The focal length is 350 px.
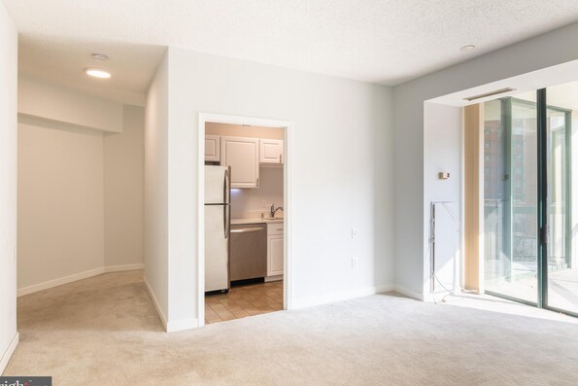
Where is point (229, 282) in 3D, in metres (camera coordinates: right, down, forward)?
(-0.80, 1.20, 4.70)

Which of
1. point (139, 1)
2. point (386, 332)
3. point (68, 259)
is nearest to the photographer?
point (139, 1)

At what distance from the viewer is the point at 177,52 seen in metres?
3.35

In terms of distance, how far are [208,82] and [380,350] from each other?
296 centimetres

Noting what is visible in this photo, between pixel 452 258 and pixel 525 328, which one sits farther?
pixel 452 258

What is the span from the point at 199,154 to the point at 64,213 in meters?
2.95

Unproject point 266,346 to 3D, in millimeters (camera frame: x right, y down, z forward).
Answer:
(-190, 1315, 2984)

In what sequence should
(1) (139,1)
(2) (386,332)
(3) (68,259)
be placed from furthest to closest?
(3) (68,259), (2) (386,332), (1) (139,1)

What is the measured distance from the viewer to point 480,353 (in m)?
2.84

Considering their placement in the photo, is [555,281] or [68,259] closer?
[555,281]

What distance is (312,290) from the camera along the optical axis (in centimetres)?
407

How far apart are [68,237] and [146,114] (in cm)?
216

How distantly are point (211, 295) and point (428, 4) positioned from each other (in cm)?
393

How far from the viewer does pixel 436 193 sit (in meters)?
4.29

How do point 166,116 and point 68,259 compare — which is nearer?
point 166,116

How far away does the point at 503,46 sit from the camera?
3.22m

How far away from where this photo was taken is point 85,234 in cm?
539

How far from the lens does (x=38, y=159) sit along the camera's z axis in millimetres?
4765

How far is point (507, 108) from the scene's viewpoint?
167 inches

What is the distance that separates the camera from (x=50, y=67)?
13.1 feet

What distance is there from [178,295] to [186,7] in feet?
8.24

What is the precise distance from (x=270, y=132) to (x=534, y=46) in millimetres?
3798

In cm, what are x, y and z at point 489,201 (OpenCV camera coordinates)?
(257, 11, 441)
